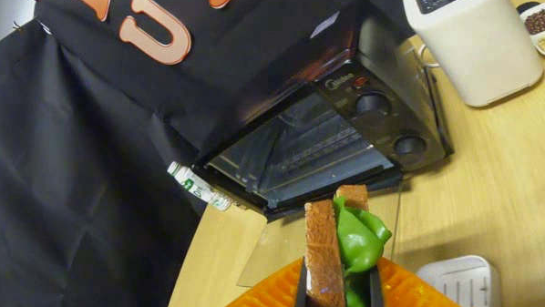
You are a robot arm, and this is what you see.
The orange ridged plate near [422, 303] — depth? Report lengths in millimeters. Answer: 88 millimeters
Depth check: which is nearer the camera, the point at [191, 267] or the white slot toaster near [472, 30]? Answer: the white slot toaster near [472, 30]
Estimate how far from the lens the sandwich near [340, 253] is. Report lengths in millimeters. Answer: 124 millimeters
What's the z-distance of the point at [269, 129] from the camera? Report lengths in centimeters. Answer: 56.9 centimeters
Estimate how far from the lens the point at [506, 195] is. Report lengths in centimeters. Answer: 22.3 centimeters
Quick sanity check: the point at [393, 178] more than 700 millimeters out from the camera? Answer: no
